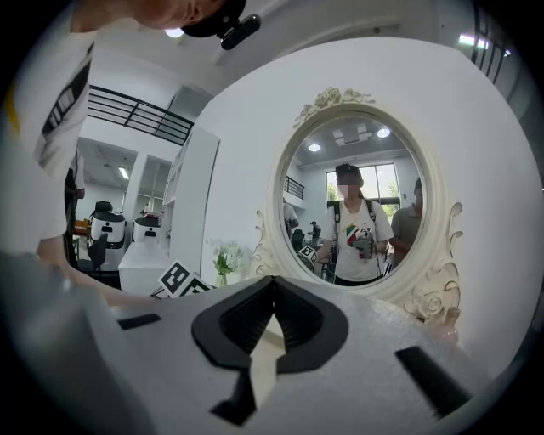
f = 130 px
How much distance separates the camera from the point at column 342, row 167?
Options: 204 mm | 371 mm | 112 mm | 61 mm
371 mm
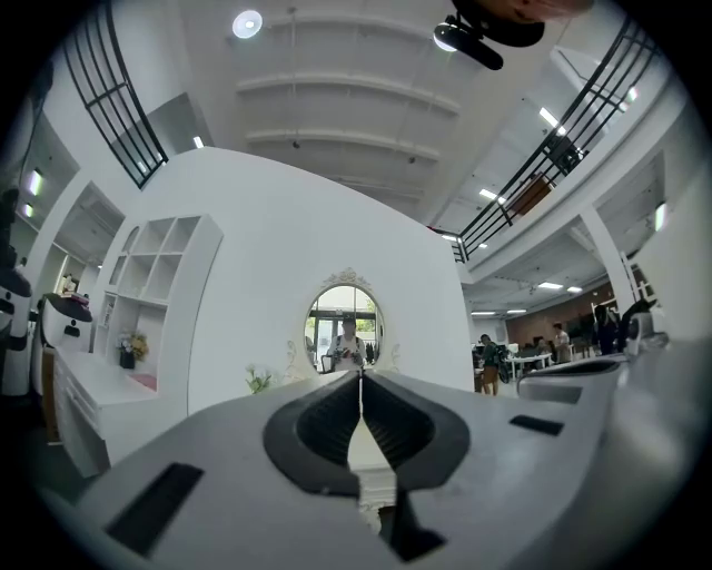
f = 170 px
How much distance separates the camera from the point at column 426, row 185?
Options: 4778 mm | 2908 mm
4778 mm
